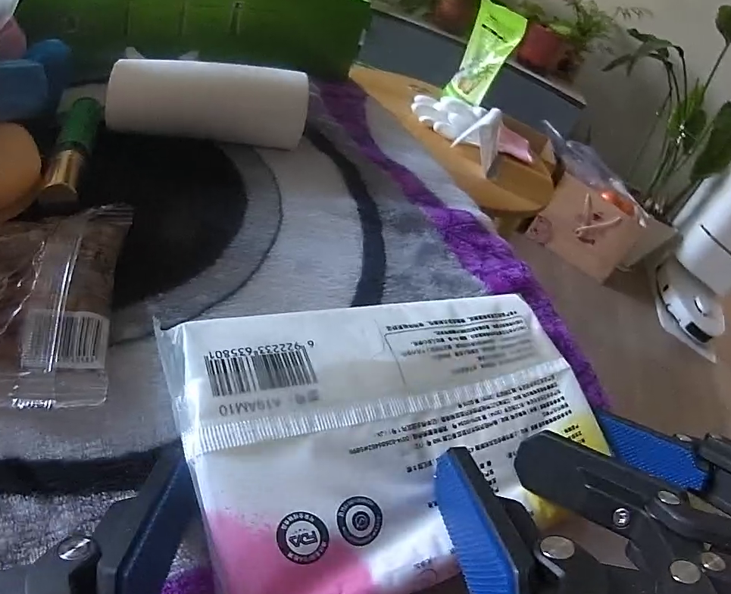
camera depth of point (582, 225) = 123.7 cm.
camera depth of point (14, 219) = 14.7 cm.
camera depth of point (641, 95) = 125.9 cm.
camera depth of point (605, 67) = 123.4 cm.
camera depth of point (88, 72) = 24.0 cm.
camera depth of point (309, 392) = 11.9 cm.
